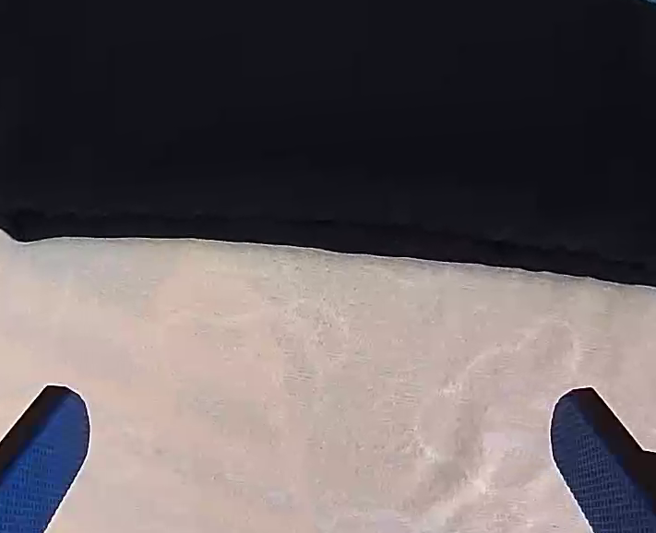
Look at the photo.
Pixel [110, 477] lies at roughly 21.5cm from the camera.
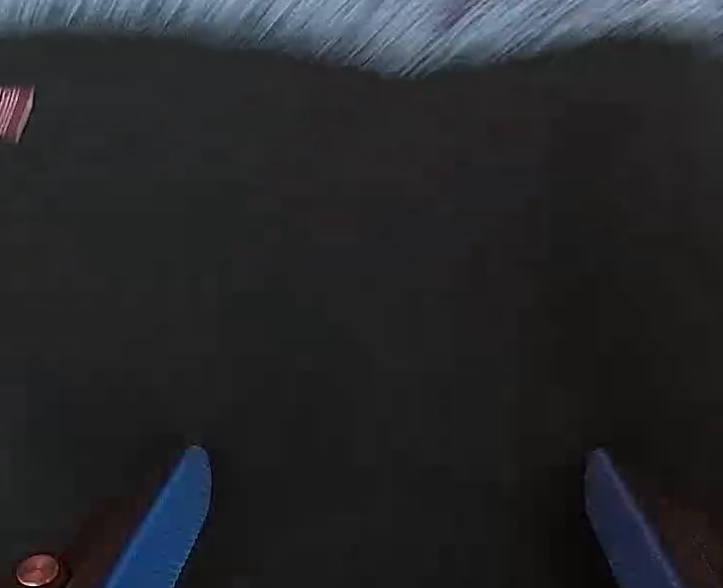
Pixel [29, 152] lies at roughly 14.2cm from the camera.
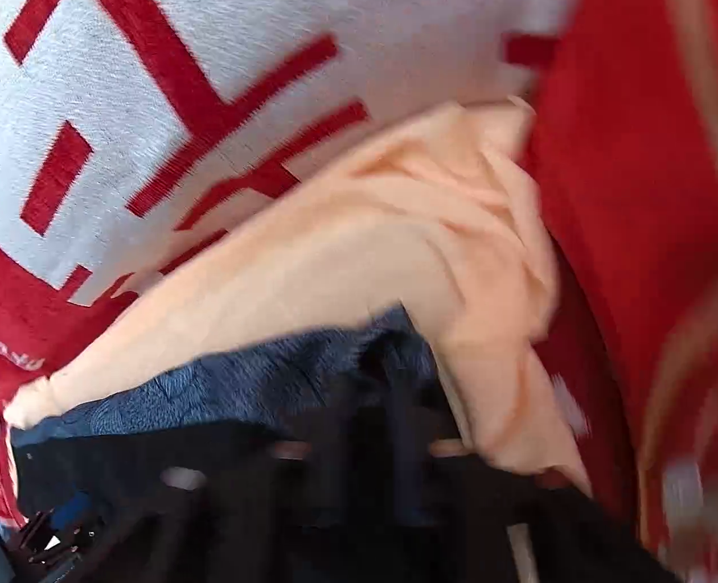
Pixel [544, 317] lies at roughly 10.3cm from the camera.
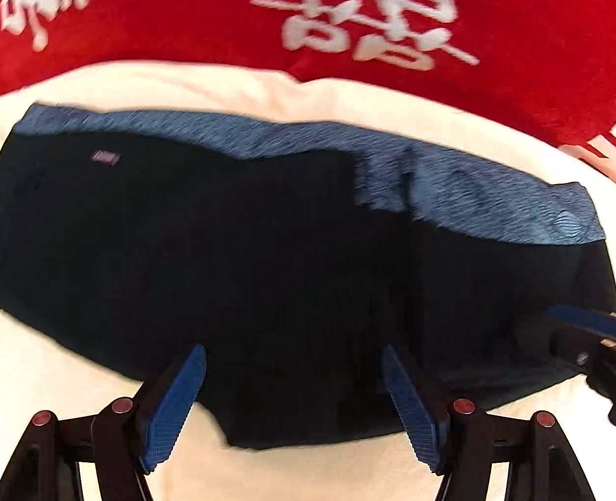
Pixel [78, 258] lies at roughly 16.7cm from the camera.
